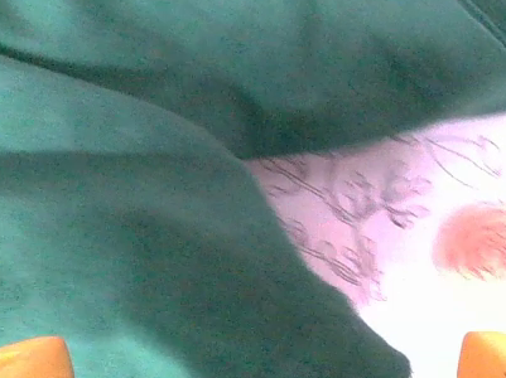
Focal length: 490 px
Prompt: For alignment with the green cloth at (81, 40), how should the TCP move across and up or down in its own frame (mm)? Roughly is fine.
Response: To center the green cloth at (81, 40) on the tool axis, the gripper moves 47 mm left and 48 mm up.

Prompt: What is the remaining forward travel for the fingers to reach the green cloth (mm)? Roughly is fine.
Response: The approach depth from the fingertips to the green cloth is about 61 mm.

